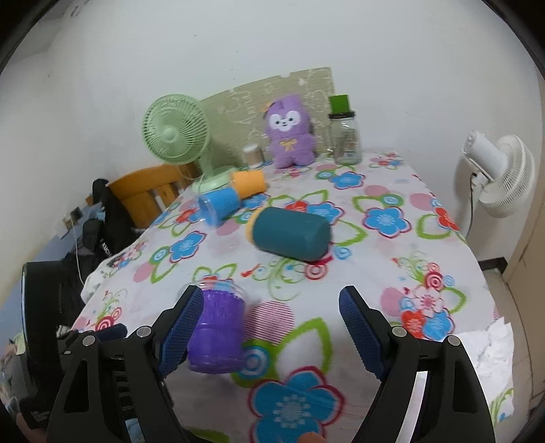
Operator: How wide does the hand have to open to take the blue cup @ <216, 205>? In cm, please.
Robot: about 6.3 centimeters
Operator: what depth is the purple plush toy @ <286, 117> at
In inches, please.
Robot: about 21.0 inches
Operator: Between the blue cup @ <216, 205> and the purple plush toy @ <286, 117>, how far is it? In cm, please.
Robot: about 34.3 centimeters
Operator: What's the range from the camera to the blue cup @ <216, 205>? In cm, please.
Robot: about 39.6 centimeters
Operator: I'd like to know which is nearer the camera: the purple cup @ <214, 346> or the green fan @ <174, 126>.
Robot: the purple cup
